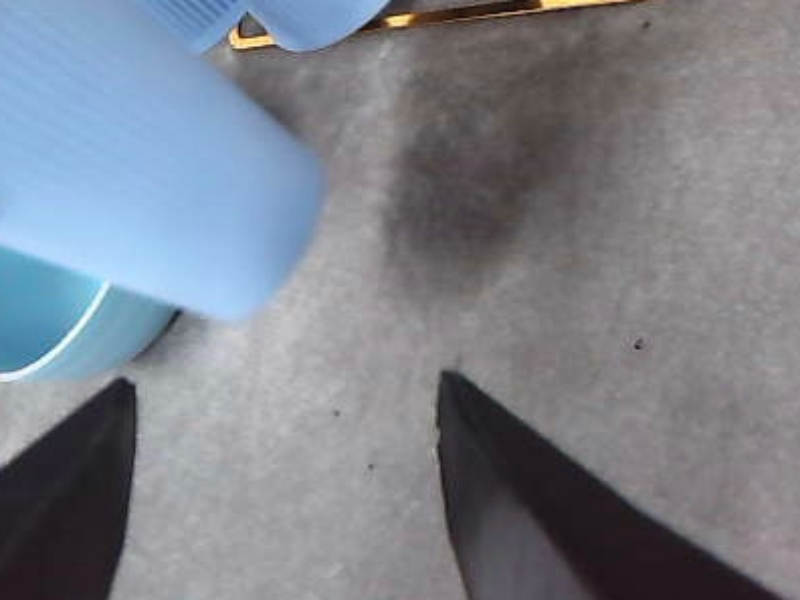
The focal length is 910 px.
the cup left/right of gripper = left
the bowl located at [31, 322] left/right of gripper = left
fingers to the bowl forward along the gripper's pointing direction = 26.0 centimeters
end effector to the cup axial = 8.6 centimeters
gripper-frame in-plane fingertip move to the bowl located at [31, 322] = 11.4 centimeters to the left; 13.5 centimeters down
